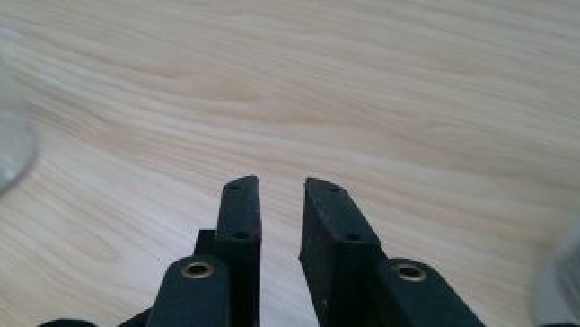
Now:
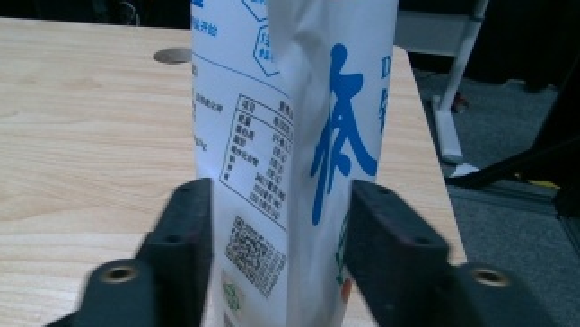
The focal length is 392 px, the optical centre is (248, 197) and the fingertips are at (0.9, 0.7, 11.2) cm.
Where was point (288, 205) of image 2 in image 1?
out of view
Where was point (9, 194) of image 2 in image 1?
[261, 96]
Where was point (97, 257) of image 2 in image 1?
[378, 180]
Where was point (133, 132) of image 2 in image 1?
[374, 54]
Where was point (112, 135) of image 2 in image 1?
[351, 53]
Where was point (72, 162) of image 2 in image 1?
[317, 74]
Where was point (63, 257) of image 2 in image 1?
[341, 173]
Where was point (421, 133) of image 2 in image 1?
out of view
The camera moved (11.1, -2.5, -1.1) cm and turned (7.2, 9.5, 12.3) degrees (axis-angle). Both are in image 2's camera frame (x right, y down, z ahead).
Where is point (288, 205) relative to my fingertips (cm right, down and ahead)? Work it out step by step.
Same point in image 1: out of view, so can't triangulate
Depth by eye ≈ 8.2 cm
Right of the camera = (x - centre x) × depth / focal length = (288 - 248) × 8.2 / 392 = 0.8 cm
Down from the camera = (y - centre y) × depth / focal length = (205 - 197) × 8.2 / 392 = 0.2 cm
From the fingertips = (right, down, depth) - fingertips = (0.8, 0.2, 8.2) - (0.9, 0.7, 11.2) = (-0.1, -0.5, -3.0) cm
Is that point where the fingertips would close? maybe
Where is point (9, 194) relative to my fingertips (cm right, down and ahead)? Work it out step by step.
Same point in image 1: (261, 96)
Lens distortion: small
With the camera's turn undone = (261, 96) rotated by (-7.2, -9.5, -12.3) degrees = (180, 152)
Disparity in x = 180 - 9 = 171 px
Pixels from centre = 180 - 248 = -68 px
Depth = (focal length × move right - pixels from centre × move ahead) / disparity = (392 × 11.1 - (-68) × (-1.1)) / 171 = (4351.2 - 74.8) / 171 = 4276.4 / 171 = 25.0 cm
Right of the camera ≈ -15.4 cm
Down from the camera ≈ -0.2 cm
From the fingertips = (right, down, depth) - fingertips = (-15.4, -0.2, 25.0) - (0.9, 0.7, 11.2) = (-16.3, -0.9, 13.8) cm
Is that point where the fingertips would close? no
